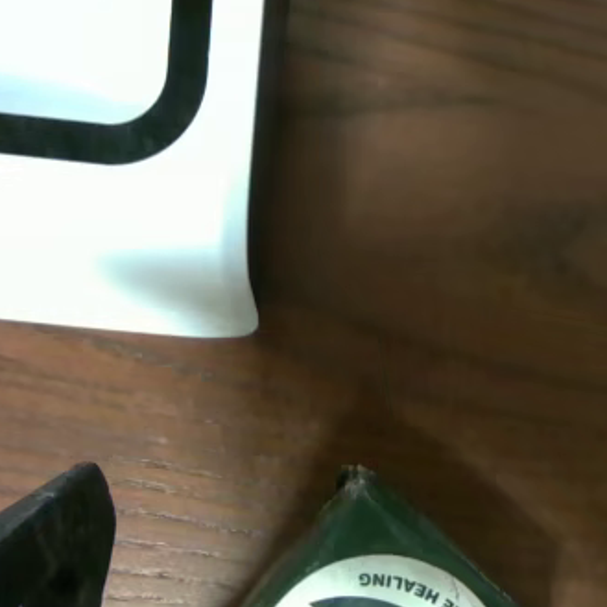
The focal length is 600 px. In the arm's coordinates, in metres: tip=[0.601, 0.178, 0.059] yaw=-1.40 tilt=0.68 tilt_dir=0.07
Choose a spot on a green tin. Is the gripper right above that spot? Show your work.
Green tin: pixel (379, 587)
Going straight down, the gripper lands at: (358, 484)
Error right in the image ≈ 0.004 m
Error up in the image ≈ -0.020 m
Image right, in the arm's axes = (cos(yaw), sin(yaw)) = (cos(-1.40), sin(-1.40)) = (0.170, -0.985)
Image up, in the arm's axes = (-sin(yaw), cos(yaw)) = (0.985, 0.170)
Move = error right × image right + error up × image up = 0.004 × (0.170, -0.985) + (-0.020) × (0.985, 0.170) = (-0.019, -0.007) m
New position = tip + move = (0.601, 0.178) + (-0.019, -0.007) = (0.582, 0.171) m
Distance to move = √((-0.019)² + (-0.007)²) = 0.02025 m
Lined up (within 0.02 m)? 0.02025 ≥ 0.02, so no
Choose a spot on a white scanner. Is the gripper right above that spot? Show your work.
White scanner: pixel (8, 120)
Going straight down, the gripper lands at: (358, 484)
Error right in the image ≈ -0.061 m
Error up in the image ≈ 0.059 m
Image right, in the arm's axes = (cos(yaw), sin(yaw)) = (cos(-1.40), sin(-1.40)) = (0.170, -0.985)
Image up, in the arm's axes = (-sin(yaw), cos(yaw)) = (0.985, 0.170)
Move = error right × image right + error up × image up = -0.061 × (0.170, -0.985) + 0.059 × (0.985, 0.170) = (0.048, 0.070) m
New position = tip + move = (0.601, 0.178) + (0.048, 0.070) = (0.649, 0.248) m
Distance to move = √(0.048² + 0.070²) = 0.085 m
Lined up (within 0.02 m)? 0.085 ≥ 0.02, so no
